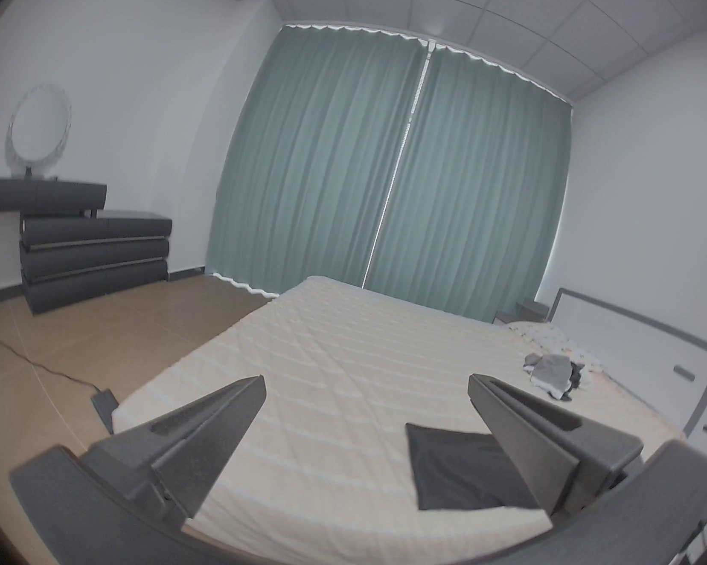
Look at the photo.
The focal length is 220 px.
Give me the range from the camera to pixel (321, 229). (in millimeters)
1913 millimeters
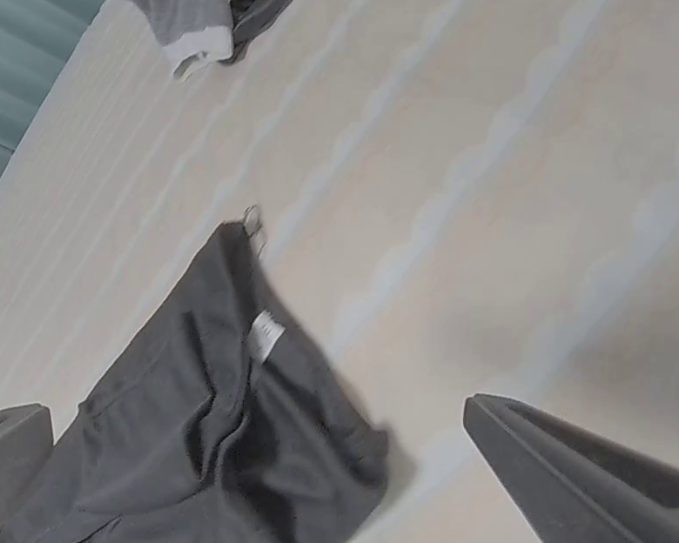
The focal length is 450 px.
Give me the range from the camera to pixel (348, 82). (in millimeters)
265 millimeters
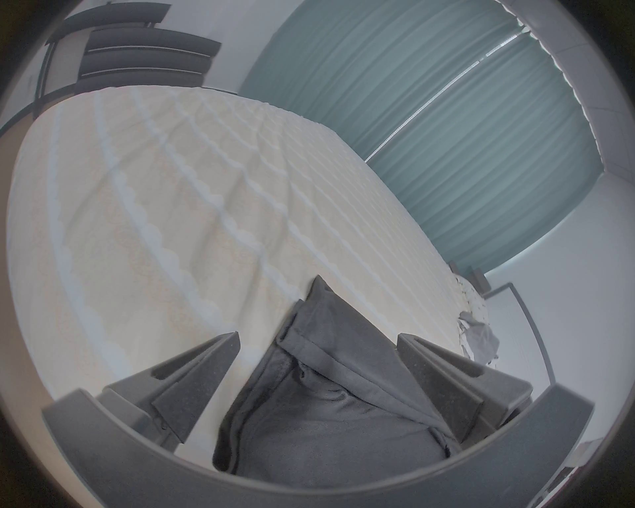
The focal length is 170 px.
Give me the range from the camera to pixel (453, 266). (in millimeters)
1507 millimeters
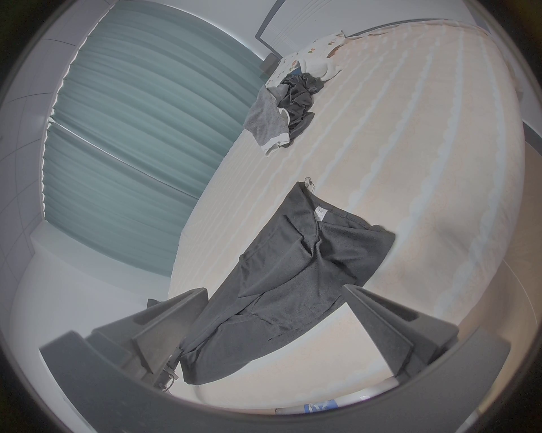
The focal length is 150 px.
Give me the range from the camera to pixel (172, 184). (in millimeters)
1474 millimeters
